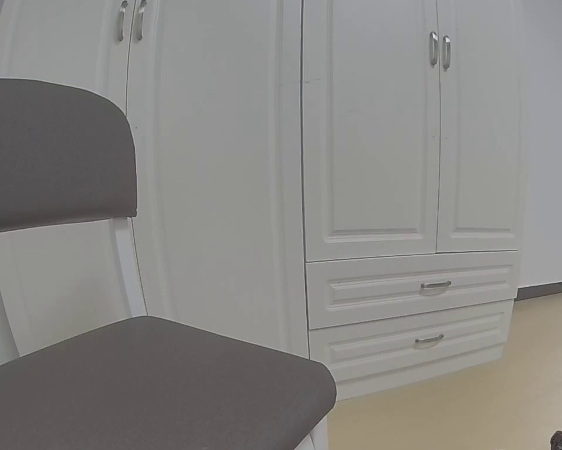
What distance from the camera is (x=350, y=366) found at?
2.647 feet

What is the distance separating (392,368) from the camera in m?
0.829

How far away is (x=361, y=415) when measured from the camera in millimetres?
728

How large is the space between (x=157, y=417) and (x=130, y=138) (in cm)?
43.2

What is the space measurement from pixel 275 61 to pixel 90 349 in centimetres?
69.4

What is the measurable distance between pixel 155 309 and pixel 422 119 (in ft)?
2.795

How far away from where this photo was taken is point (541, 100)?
148.3 cm

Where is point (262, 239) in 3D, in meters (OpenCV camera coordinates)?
(-0.045, 0.033, 0.746)

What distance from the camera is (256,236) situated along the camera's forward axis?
743 millimetres

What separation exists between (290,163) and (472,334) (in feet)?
2.701

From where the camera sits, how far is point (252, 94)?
0.724 m

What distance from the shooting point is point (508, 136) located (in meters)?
0.842

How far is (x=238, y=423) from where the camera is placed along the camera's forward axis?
0.185m

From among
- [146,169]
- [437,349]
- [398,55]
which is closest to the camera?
[146,169]

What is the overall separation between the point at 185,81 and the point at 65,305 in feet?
1.922

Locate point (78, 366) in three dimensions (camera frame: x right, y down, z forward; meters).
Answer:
(-0.231, 0.138, 0.287)

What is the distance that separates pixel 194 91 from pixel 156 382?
0.641m

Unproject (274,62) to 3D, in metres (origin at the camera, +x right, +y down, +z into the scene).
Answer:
(-0.027, -0.391, 0.726)

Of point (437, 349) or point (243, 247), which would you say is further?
point (437, 349)

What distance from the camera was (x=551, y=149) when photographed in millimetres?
1516

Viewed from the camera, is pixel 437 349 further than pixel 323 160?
Yes

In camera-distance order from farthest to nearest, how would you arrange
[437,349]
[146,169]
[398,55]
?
[437,349] → [398,55] → [146,169]

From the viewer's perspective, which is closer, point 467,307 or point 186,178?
point 186,178
